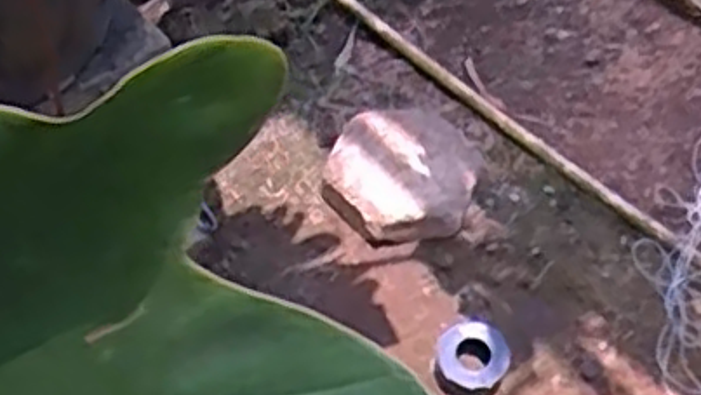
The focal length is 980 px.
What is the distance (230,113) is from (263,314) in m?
0.043

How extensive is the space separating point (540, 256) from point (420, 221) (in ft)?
0.573

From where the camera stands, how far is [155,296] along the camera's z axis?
7.25 inches

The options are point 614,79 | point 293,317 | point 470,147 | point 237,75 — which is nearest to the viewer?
point 237,75

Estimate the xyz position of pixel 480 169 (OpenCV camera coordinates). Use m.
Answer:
(0.184, -0.039, 1.382)

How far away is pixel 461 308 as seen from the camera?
4.149 ft

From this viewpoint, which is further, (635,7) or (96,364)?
(635,7)

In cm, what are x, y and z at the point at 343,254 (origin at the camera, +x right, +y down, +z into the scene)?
(-0.9, 7.8, 133.2)

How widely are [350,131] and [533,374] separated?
42.4 centimetres

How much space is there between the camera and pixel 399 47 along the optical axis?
5.059ft

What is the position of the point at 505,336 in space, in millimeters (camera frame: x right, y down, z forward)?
(196, 176, 1241)

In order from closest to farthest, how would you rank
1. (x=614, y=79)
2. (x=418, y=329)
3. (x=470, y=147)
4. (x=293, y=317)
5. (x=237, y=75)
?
(x=237, y=75)
(x=293, y=317)
(x=418, y=329)
(x=470, y=147)
(x=614, y=79)

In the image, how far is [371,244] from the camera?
131.1cm

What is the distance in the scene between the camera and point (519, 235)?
135.1 centimetres

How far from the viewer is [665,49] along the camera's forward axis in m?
1.565

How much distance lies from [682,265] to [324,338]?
47.33 inches

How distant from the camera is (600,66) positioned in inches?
60.97

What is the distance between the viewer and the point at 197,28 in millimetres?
1548

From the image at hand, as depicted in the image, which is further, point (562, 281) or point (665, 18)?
point (665, 18)

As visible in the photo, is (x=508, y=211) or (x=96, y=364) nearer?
(x=96, y=364)

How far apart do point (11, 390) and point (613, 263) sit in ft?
3.951

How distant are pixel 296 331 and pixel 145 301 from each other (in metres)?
0.029

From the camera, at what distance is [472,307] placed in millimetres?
1266
